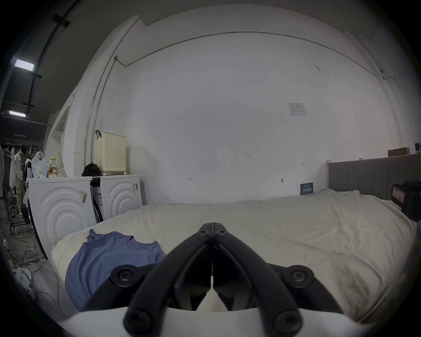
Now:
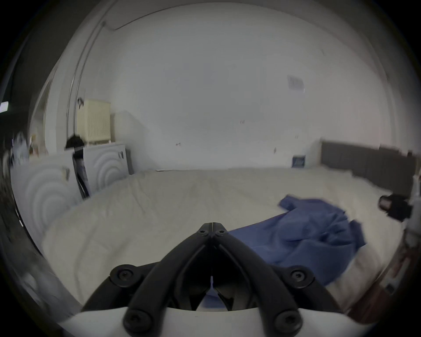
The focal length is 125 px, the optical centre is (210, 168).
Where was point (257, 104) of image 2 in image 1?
[261, 138]
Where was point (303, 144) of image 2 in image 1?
[309, 170]
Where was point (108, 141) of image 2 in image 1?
[124, 172]
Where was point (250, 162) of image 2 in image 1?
[258, 194]
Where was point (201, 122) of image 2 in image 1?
[209, 158]
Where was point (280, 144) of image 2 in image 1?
[286, 174]
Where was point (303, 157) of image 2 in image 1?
[311, 184]
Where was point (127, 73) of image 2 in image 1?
[141, 110]
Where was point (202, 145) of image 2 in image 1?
[211, 180]
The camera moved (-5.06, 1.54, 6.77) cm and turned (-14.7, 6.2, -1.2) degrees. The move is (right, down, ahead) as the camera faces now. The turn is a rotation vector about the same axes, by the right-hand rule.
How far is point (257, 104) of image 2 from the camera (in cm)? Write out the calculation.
In image 1: (261, 138)
Lens distortion: too large to triangulate
Estimated depth ≈ 108.2 cm
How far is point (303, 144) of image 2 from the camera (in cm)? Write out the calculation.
In image 1: (309, 170)
Lens distortion: too large to triangulate
Estimated depth ≈ 111.6 cm
